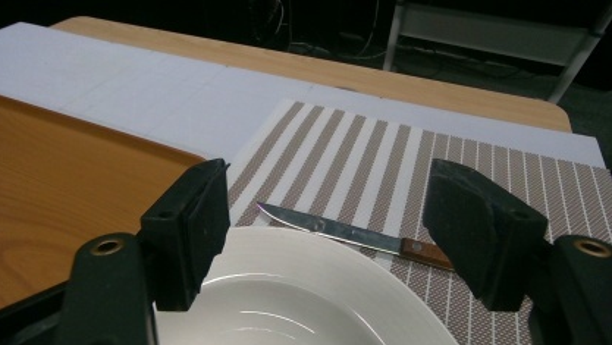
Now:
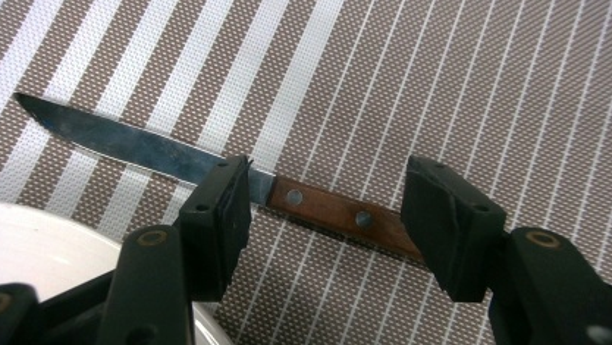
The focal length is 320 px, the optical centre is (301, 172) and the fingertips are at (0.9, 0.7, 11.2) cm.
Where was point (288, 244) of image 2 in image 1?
[415, 280]
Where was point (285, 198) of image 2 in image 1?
[411, 247]
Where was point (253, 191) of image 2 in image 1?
[390, 246]
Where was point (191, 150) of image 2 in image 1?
[350, 227]
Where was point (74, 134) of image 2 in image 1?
[287, 219]
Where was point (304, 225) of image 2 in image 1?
[423, 266]
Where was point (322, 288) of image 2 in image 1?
[444, 308]
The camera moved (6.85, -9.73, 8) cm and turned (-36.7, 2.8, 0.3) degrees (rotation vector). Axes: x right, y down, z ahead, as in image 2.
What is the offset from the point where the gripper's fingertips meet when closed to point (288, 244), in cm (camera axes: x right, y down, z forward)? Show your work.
Same point in image 1: (415, 280)
Lens distortion: small
With the camera's turn undone = (415, 280) rotated by (36.7, -2.8, -0.3) degrees = (397, 67)
Disparity in y = 67 - 244 = -177 px
Pixels from centre = 67 - 172 = -105 px
Depth = (focal length * move down - pixels from centre * move ahead) / disparity = (320 * (-9.73) - (-105) * 8) / (-177) = (-3113.6 - (-840)) / (-177) = -2273.6 / (-177) = 12.8 cm
Right of the camera = (x - centre x) * depth / focal length = (288 - 301) * 12.8 / 320 = -0.5 cm
Down from the camera = (y - centre y) * depth / focal length = (244 - 172) * 12.8 / 320 = 2.9 cm
From the fingertips = (right, down, depth) - fingertips = (-0.5, 2.9, 12.8) - (0.9, 0.7, 11.2) = (-1.4, 2.2, 1.6) cm
If I closed now, would that point be between the fingertips? no
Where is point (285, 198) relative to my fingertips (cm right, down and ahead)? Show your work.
Same point in image 1: (411, 247)
Lens distortion: small
With the camera's turn undone = (411, 247) rotated by (36.7, -2.8, -0.3) degrees = (399, 33)
Disparity in y = 33 - 198 = -165 px
Pixels from centre = 33 - 172 = -139 px
Depth = (focal length * move down - pixels from centre * move ahead) / disparity = (320 * (-9.73) - (-139) * 8) / (-165) = (-3113.6 - (-1112)) / (-165) = -2001.6 / (-165) = 12.1 cm
Right of the camera = (x - centre x) * depth / focal length = (285 - 301) * 12.1 / 320 = -0.6 cm
Down from the camera = (y - centre y) * depth / focal length = (198 - 172) * 12.1 / 320 = 1.0 cm
From the fingertips = (right, down, depth) - fingertips = (-0.6, 1.0, 12.1) - (0.9, 0.7, 11.2) = (-1.5, 0.3, 0.9) cm
If I closed now, would that point be between the fingertips? maybe
